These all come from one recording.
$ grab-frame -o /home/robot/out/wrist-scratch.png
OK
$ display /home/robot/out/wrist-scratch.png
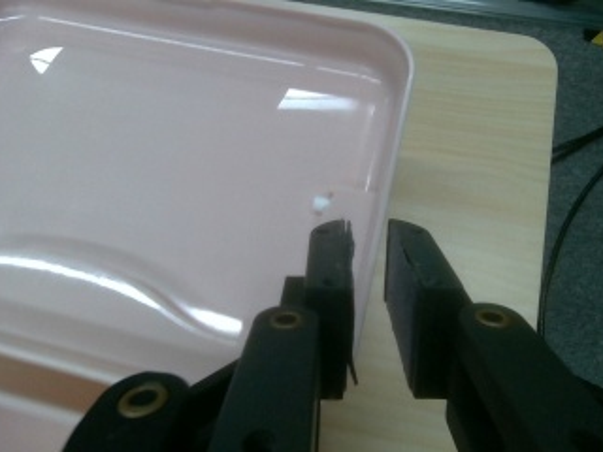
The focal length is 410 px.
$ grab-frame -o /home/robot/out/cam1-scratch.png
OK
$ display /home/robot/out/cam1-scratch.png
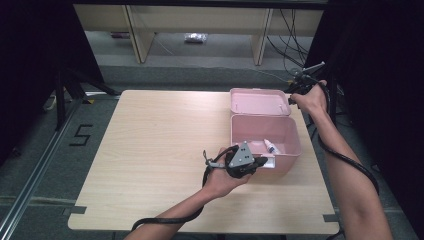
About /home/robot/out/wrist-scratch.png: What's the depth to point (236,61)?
About 19.4 cm

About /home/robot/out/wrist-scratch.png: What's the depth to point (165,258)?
About 17.9 cm

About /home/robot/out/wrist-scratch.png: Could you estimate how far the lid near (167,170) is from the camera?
About 18.7 cm

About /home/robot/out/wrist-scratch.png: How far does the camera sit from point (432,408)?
About 22.5 cm

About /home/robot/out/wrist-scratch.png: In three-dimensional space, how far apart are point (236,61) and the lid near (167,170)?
About 6.1 cm

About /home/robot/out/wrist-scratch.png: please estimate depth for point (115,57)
About 20.2 cm

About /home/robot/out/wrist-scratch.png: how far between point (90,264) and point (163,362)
About 5.4 cm

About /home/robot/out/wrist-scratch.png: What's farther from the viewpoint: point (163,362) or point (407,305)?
Point (163,362)

